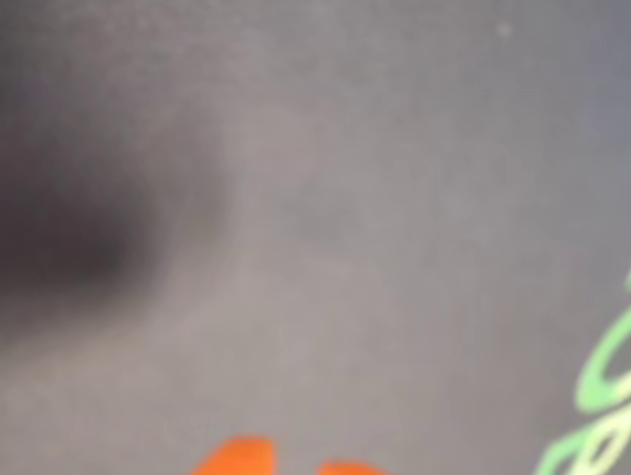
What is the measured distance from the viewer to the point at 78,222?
0.119 metres

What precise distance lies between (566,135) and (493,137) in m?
0.042

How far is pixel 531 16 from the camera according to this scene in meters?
0.175

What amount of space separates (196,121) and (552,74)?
0.138 meters

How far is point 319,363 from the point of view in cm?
19.0

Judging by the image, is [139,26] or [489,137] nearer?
[139,26]

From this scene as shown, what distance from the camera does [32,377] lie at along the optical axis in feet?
0.420

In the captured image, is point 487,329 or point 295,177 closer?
point 295,177

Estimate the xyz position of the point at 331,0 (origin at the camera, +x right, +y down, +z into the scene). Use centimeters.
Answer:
(0.3, -6.3, 13.4)

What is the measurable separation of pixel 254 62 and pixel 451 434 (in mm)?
224

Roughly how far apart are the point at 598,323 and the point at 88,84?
11.75 inches

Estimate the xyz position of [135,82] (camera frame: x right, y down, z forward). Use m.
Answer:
(-0.044, -0.037, 0.115)

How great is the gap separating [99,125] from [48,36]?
0.021m

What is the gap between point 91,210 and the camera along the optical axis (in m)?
0.120

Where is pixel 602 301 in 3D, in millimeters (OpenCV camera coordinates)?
(157, 37, 291)

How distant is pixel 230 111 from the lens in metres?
0.131

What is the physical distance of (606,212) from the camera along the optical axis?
253mm

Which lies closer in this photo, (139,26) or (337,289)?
(139,26)

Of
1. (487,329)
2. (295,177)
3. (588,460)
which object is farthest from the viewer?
(588,460)

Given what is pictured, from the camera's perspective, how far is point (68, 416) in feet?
0.457

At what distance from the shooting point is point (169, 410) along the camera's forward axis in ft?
0.522

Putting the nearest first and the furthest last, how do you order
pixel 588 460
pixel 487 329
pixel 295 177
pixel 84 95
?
pixel 84 95
pixel 295 177
pixel 487 329
pixel 588 460

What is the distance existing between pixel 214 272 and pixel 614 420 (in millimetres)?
359
